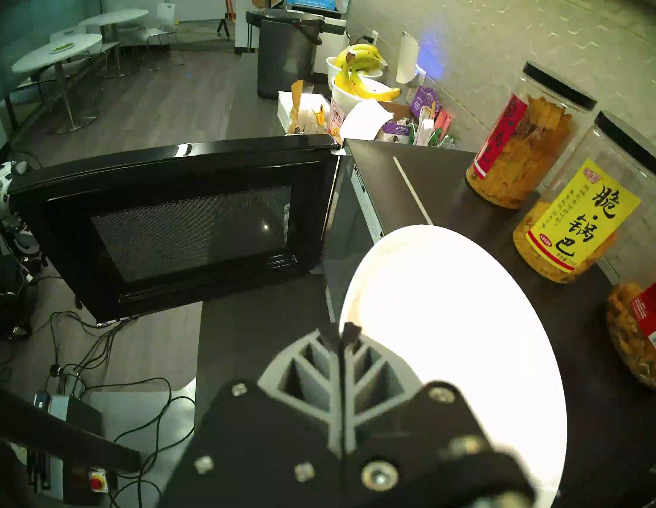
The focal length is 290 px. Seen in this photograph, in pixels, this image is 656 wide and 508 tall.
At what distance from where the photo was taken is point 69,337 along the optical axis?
1.200 metres

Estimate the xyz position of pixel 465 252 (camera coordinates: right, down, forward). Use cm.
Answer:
(9.5, -0.1, 19.3)

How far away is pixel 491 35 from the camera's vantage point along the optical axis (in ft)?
1.801

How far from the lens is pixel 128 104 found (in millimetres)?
2707

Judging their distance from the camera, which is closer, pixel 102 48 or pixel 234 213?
pixel 234 213

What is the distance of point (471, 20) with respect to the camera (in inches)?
23.63

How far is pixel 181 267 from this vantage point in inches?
18.70

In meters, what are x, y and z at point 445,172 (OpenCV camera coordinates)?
(0.171, -0.121, 0.410)

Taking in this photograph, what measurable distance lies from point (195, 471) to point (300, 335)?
0.492 m

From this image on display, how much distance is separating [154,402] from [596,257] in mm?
1384

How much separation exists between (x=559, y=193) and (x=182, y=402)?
1.320m

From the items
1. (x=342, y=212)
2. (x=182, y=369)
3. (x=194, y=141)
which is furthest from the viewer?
(x=194, y=141)

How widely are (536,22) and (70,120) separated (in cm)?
361.1

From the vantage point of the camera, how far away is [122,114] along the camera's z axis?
2557 millimetres

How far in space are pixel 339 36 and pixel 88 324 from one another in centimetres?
182.5

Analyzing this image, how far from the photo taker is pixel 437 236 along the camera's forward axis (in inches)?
7.50

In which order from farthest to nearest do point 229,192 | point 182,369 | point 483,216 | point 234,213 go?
point 182,369 → point 234,213 → point 229,192 → point 483,216

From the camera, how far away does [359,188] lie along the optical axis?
0.375 m

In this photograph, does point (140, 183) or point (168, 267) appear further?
point (168, 267)

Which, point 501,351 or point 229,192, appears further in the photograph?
point 229,192

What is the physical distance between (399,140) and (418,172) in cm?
42.7

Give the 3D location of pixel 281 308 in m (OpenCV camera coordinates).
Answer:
(-0.091, 0.106, 0.561)

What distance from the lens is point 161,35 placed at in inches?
131.72
